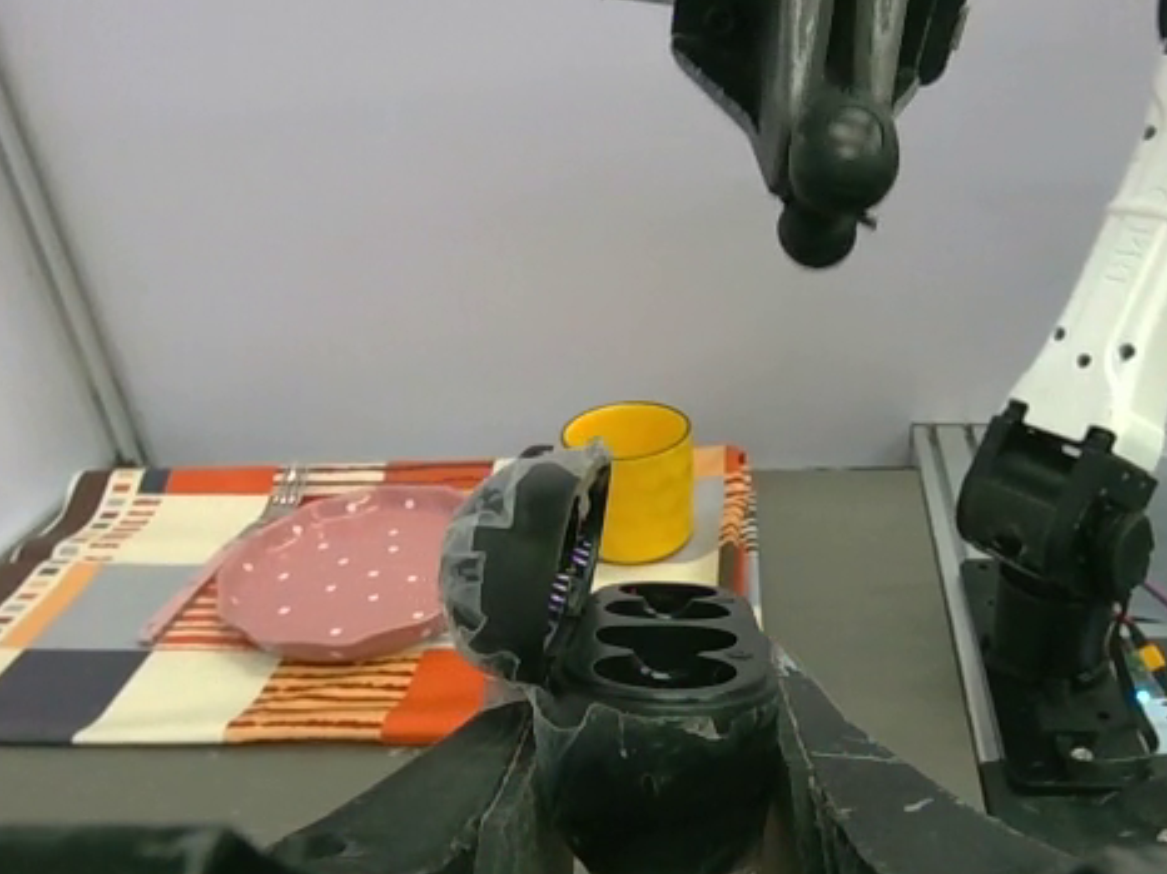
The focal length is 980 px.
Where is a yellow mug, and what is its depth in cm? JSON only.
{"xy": [647, 437], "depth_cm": 69.2}
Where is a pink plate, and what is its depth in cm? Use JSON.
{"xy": [334, 584], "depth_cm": 67.0}
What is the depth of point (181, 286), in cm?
84.8
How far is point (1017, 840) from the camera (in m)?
0.08
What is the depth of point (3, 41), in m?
0.76
